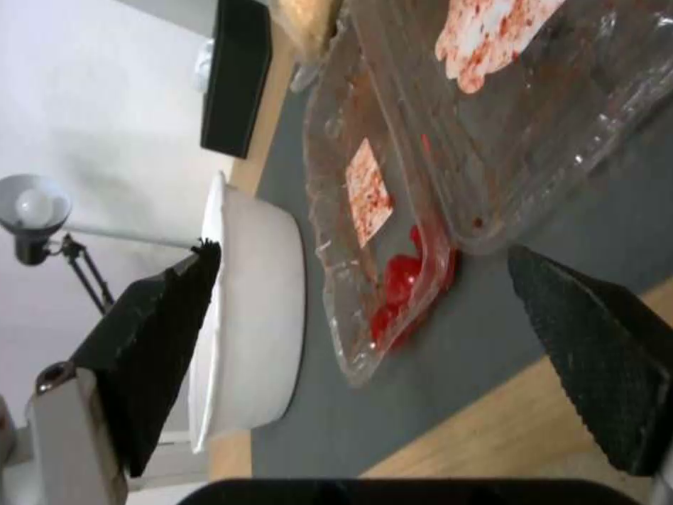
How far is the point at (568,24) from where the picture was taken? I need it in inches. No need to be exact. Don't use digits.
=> Five inches.
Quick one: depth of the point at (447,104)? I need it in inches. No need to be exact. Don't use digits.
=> Eight inches.
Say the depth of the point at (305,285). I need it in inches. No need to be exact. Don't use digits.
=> Fourteen inches.
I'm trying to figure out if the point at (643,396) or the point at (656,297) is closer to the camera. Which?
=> The point at (643,396).
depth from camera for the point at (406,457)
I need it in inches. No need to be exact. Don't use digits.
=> Eight inches.
